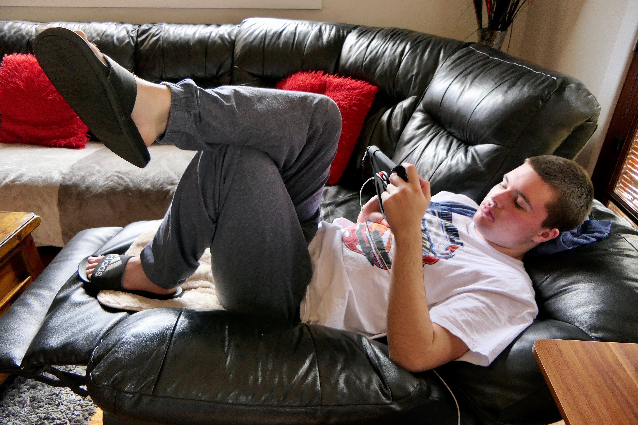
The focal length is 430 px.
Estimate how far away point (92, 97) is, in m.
0.816
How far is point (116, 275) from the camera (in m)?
1.058
